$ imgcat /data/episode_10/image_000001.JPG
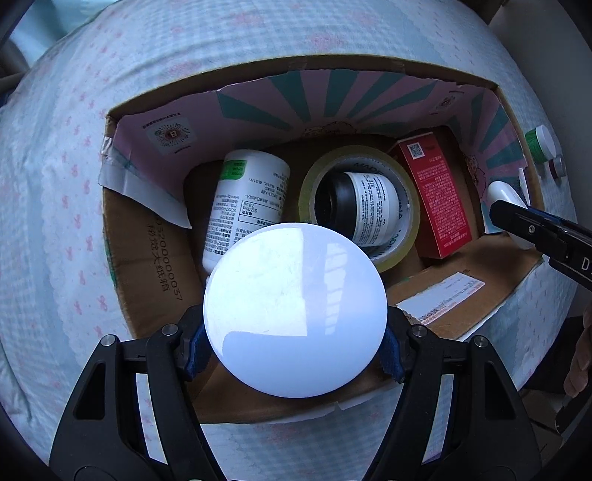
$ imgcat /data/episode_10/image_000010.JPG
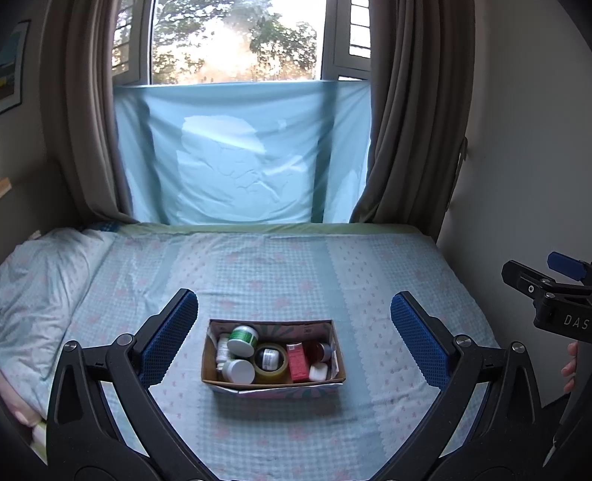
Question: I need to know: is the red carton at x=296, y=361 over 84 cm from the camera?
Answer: no

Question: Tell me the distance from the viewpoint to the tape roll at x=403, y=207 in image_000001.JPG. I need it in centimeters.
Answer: 15.8

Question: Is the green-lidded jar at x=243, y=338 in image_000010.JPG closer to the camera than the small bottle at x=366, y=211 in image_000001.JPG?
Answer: no

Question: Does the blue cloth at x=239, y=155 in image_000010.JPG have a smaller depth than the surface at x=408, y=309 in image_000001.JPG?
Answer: no

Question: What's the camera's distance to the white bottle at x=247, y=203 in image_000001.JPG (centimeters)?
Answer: 13.5

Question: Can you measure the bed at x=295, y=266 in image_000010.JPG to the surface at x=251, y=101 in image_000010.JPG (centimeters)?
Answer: 71.2

